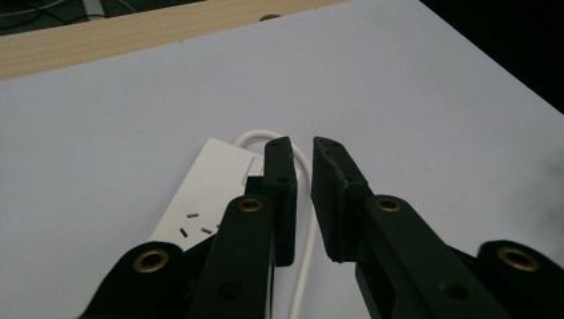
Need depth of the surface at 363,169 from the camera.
roughly 28.0 centimeters
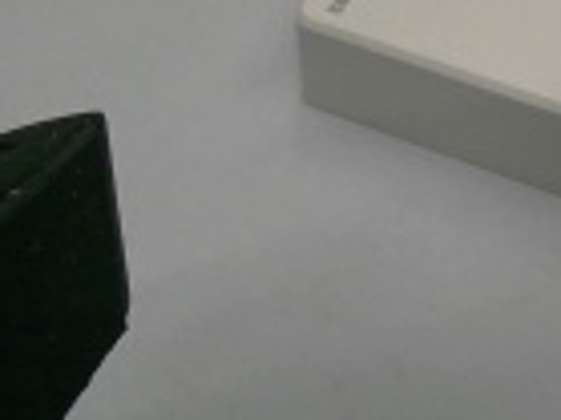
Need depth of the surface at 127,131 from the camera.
roughly 19.4 centimeters
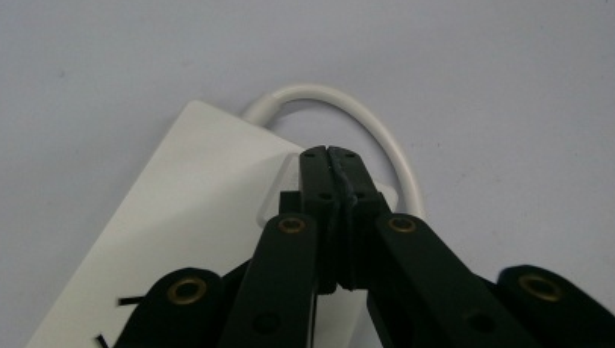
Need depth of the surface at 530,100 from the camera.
roughly 17.0 centimeters
